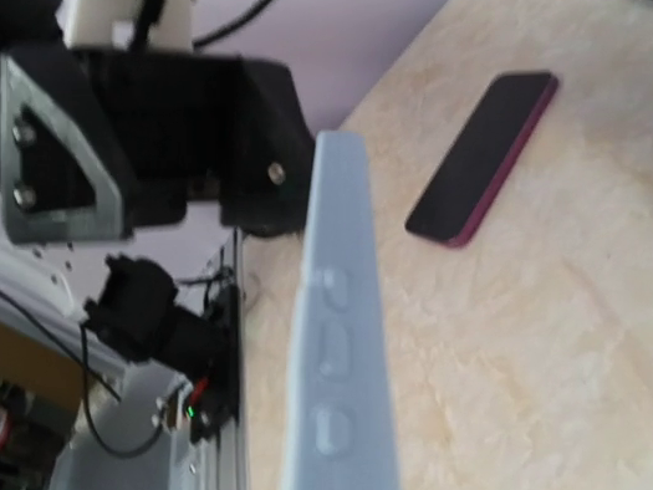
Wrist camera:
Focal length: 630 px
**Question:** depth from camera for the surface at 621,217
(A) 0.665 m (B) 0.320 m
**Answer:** (B)

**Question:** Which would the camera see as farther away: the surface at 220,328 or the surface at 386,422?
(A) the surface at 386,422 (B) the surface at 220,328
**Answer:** (B)

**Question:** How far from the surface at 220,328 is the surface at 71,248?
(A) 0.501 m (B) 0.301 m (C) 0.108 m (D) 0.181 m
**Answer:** (D)

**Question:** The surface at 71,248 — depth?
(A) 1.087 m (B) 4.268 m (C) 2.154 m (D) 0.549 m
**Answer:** (D)

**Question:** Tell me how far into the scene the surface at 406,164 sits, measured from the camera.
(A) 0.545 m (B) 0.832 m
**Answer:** (A)

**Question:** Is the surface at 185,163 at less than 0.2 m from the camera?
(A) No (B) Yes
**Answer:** (A)

